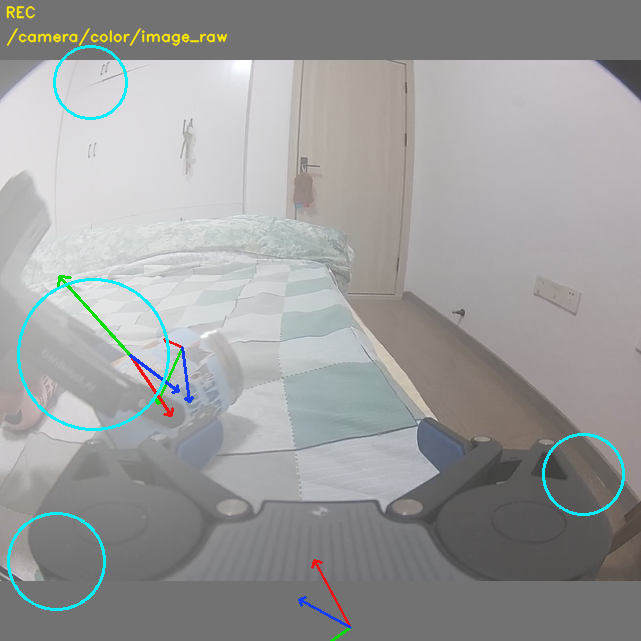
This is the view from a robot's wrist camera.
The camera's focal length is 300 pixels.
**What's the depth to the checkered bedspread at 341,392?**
0.28 m.

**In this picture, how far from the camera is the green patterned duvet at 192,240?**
The camera is 0.86 m from the green patterned duvet at 192,240.

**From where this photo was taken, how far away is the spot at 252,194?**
About 1.84 m.

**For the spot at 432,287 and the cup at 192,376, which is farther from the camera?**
The spot at 432,287 is farther.

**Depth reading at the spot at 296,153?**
Depth: 1.75 m.

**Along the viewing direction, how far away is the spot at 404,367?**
Close to 1.39 m.

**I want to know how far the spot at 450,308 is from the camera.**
Around 1.71 m.

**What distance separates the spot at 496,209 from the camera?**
I'd estimate 1.17 m.

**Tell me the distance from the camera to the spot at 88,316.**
Roughly 0.51 m.

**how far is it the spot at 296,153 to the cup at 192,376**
That's roughly 2.08 m.

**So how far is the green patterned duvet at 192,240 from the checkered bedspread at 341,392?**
I'd say 0.83 m.

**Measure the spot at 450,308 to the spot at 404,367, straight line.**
approx 0.61 m

